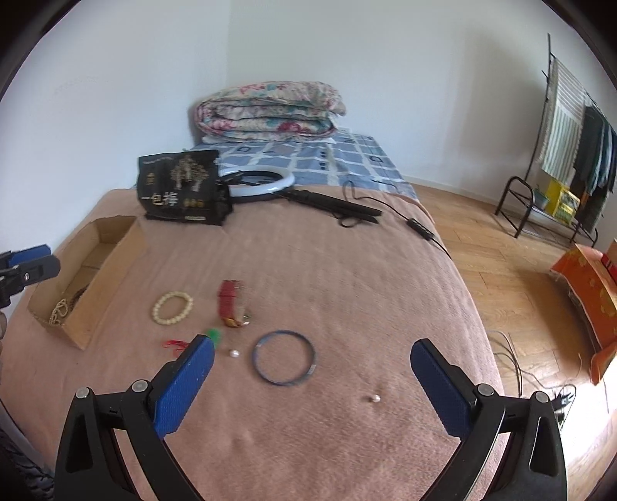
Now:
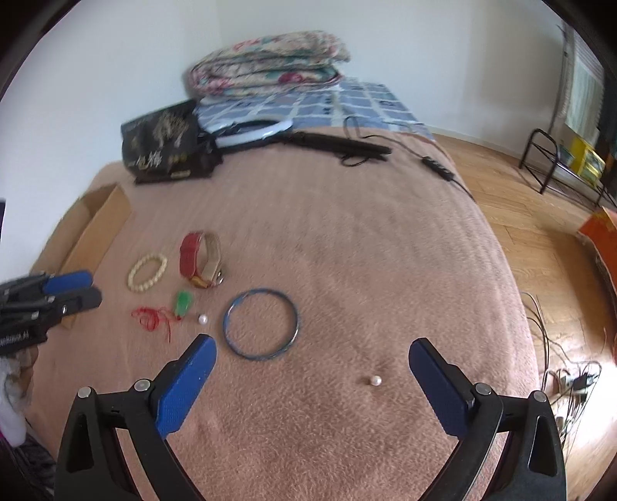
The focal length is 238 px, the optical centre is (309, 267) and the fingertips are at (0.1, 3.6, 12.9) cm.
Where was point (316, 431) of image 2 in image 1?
[334, 437]
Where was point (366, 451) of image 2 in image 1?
[373, 450]
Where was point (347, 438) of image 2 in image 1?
[357, 441]
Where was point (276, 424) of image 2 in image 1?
[302, 434]
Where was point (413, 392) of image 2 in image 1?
[404, 406]
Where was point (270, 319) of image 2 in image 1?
[292, 355]
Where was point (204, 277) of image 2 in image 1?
[236, 319]
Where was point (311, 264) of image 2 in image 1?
[321, 312]
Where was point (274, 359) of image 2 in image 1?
[297, 384]
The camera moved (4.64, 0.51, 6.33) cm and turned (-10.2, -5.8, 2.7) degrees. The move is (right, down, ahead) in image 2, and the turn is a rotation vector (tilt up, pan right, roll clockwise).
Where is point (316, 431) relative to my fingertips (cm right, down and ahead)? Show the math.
Match in image 1: (334, 437)
Lens distortion: too large to triangulate
Depth ~ 14.9 cm
Right of the camera ~ 0.5 cm
Down from the camera ~ 12.4 cm
From the fingertips = (right, down, depth) - fingertips = (0.5, 12.4, 14.9) - (0.1, 3.6, 12.9) = (0.4, 8.8, 2.0) cm
Would the fingertips close on that exact spot? no
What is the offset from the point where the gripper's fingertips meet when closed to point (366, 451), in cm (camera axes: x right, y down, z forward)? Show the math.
Match in image 1: (373, 450)
Lens distortion: too large to triangulate
Depth ~ 13.5 cm
Right of the camera ~ 4.3 cm
Down from the camera ~ 13.8 cm
From the fingertips = (right, down, depth) - fingertips = (4.3, 13.8, 13.5) - (0.1, 3.6, 12.9) = (4.2, 10.2, 0.6) cm
Would the fingertips close on that exact spot? no
